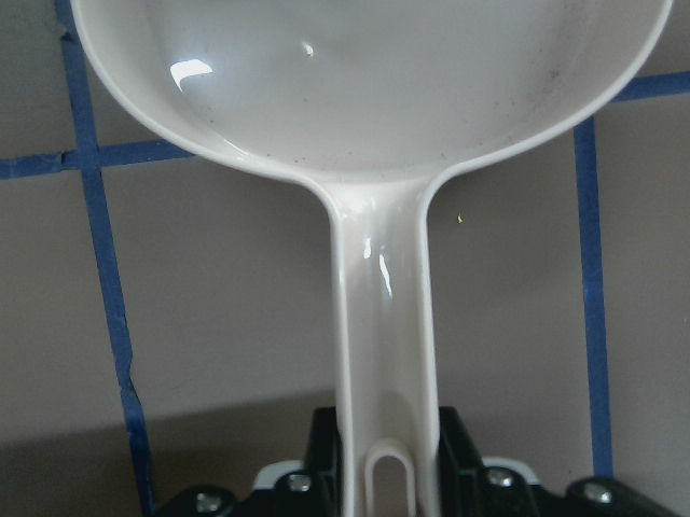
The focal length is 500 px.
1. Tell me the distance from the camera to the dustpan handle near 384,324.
About 5.7 inches
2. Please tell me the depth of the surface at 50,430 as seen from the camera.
About 10.3 inches
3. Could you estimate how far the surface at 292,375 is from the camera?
About 10.1 inches
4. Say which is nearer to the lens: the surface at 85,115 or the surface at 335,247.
The surface at 335,247
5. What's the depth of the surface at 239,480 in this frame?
About 10.4 inches
